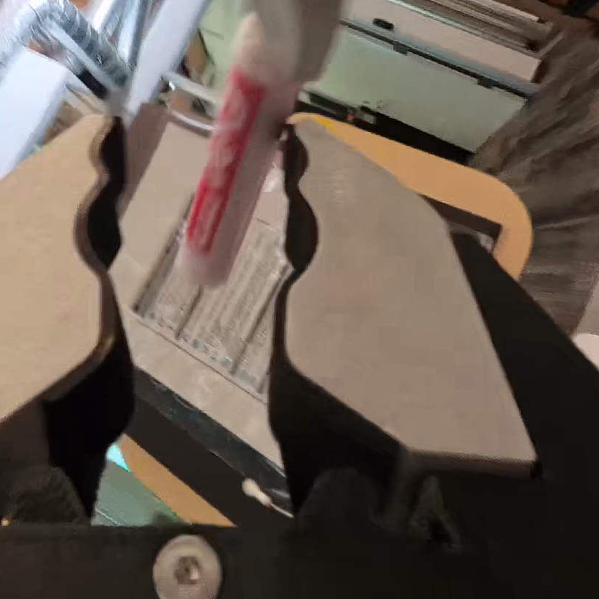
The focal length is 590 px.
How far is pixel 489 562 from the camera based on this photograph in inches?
2.53

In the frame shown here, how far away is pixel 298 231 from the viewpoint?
10.0 centimetres

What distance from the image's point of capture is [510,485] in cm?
7.1

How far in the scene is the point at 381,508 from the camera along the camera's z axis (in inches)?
2.86

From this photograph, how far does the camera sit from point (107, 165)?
0.104 metres

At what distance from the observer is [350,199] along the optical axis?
0.335ft

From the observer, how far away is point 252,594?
5.5 centimetres
